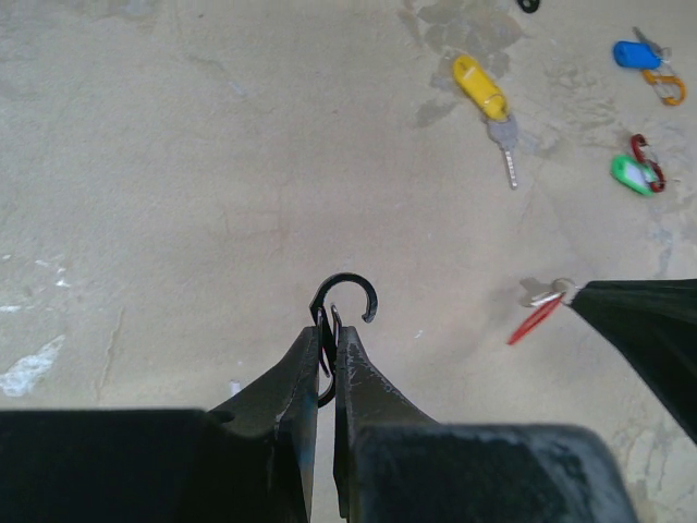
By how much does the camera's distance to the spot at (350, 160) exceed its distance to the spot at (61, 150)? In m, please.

0.054 m farther.

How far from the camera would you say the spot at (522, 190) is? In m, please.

Maybe 0.288 m.

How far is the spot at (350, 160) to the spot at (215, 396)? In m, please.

0.143 m

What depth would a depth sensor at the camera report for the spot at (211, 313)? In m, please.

0.207 m from the camera.

